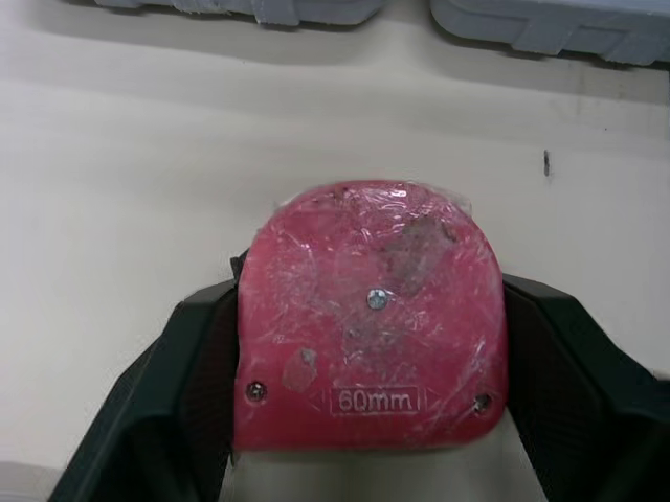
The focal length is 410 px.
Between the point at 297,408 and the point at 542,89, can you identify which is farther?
the point at 542,89

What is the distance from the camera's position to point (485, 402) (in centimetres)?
7.8

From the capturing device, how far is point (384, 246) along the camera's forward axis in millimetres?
84

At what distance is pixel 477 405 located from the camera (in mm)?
77

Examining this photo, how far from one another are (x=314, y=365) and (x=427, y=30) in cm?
10.9

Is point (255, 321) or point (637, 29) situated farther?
point (637, 29)

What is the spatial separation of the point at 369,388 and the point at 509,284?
36 mm

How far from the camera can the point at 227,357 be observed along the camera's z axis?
7.5 centimetres

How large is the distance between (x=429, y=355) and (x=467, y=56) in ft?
0.315

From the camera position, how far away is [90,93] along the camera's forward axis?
0.402 ft

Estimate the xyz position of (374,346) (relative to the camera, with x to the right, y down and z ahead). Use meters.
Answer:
(0.008, 0.018, 0.078)

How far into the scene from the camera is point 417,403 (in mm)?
75

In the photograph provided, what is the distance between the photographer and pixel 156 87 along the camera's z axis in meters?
0.122

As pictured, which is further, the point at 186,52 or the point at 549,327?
the point at 186,52

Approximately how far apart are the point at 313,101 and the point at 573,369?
9.3cm

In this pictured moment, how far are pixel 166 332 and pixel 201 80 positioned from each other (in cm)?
8.4

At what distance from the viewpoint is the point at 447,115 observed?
0.117 m

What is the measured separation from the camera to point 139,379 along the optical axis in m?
0.062

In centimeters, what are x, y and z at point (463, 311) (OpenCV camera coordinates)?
(2.5, 1.2, 8.1)

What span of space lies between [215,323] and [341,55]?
0.091 m

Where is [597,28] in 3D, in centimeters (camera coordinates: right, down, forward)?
(7.5, -6.3, 11.5)
